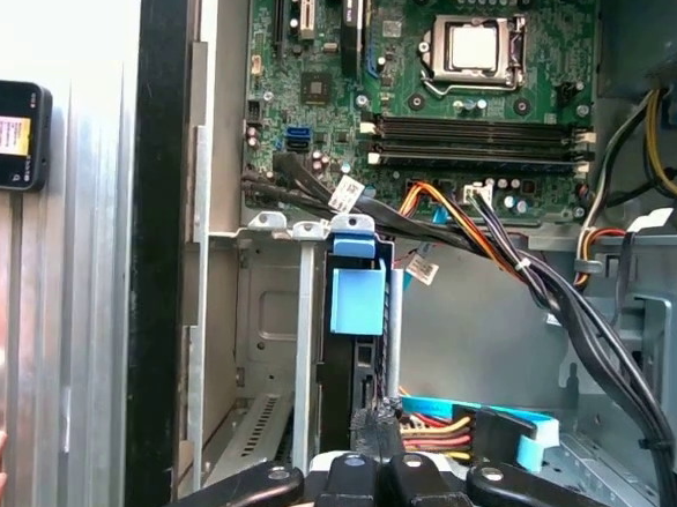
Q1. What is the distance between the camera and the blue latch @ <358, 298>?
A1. ~0.184 m

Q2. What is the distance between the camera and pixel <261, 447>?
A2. ~0.241 m

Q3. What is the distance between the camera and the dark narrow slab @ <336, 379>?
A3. ~0.189 m

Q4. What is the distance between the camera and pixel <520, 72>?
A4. ~0.316 m

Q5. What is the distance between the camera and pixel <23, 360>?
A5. ~0.348 m

